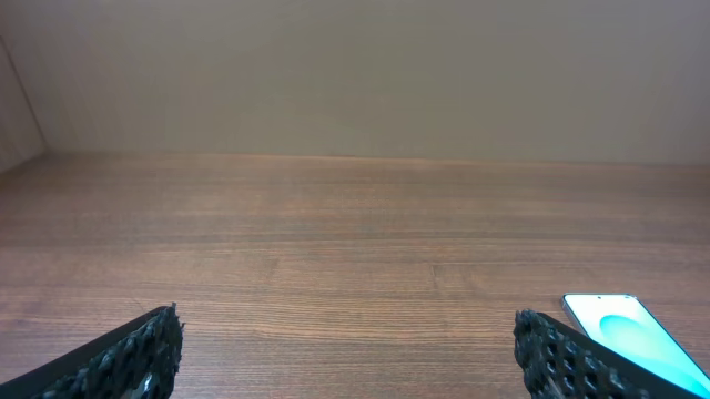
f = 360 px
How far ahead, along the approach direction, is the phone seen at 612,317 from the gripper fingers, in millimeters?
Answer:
166 mm.
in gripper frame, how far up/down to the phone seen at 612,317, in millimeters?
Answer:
Down 158 mm.
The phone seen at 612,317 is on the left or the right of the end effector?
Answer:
Right.
